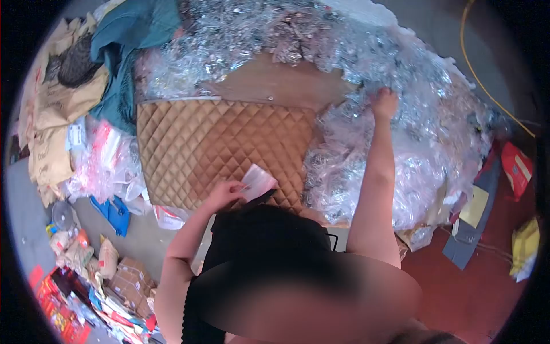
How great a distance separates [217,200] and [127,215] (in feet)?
5.420

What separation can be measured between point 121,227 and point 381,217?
7.162 feet

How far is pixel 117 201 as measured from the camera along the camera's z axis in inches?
45.31

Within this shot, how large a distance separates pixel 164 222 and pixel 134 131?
0.682 m

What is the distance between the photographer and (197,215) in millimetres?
435

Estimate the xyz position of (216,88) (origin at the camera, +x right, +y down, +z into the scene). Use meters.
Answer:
(-0.215, -0.305, 0.531)

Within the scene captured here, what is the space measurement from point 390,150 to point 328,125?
0.228 meters

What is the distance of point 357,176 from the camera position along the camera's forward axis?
54.4cm

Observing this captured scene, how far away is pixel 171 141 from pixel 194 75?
0.243 metres

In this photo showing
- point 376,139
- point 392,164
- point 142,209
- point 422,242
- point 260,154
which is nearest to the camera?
point 392,164

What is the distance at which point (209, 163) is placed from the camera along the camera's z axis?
592 millimetres

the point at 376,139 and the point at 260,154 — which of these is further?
the point at 260,154

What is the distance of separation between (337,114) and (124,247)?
2440mm

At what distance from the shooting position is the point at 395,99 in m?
0.457

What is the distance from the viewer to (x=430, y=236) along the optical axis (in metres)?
0.999

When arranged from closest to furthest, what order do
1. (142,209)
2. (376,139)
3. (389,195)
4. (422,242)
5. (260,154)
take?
1. (389,195)
2. (376,139)
3. (260,154)
4. (142,209)
5. (422,242)

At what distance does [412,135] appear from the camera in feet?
1.719

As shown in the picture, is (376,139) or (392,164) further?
(376,139)

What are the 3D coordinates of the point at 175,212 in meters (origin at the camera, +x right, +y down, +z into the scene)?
(-0.546, 0.193, 0.815)

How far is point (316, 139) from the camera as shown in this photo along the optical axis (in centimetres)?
60.3

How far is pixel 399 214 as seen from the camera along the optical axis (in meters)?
0.659

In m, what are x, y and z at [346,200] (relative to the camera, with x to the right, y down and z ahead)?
(0.243, 0.086, 0.595)

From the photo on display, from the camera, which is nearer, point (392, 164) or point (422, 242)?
point (392, 164)
